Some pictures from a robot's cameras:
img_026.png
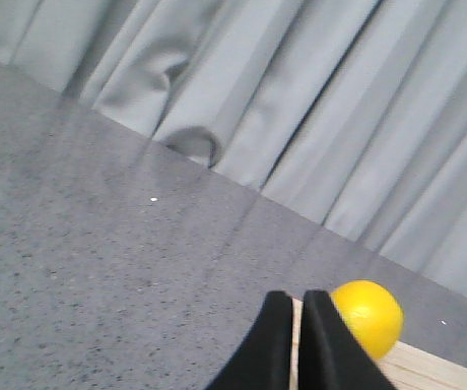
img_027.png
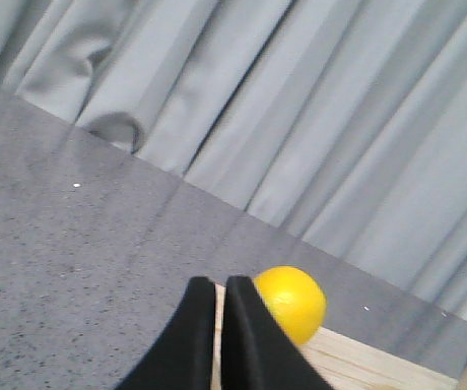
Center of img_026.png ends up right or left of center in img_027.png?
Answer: Left.
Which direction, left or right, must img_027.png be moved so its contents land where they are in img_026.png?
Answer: Right.
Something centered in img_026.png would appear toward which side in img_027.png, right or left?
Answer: Left.
